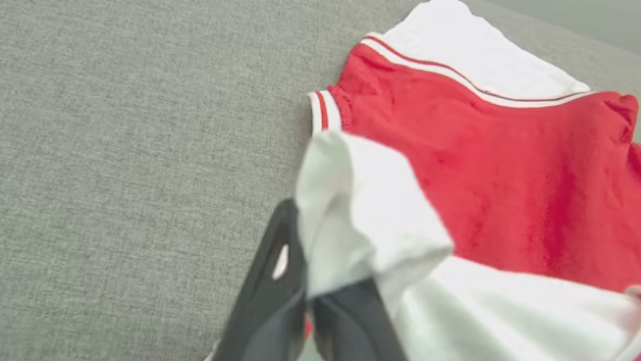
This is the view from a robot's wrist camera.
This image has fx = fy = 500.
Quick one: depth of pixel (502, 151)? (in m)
0.286 metres or so.

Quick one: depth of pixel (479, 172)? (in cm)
27.1 centimetres from the camera.

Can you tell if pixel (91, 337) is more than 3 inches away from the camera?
Yes

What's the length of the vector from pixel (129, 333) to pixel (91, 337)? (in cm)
Just about 1.3 centimetres.

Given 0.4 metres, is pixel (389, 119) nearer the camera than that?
Yes

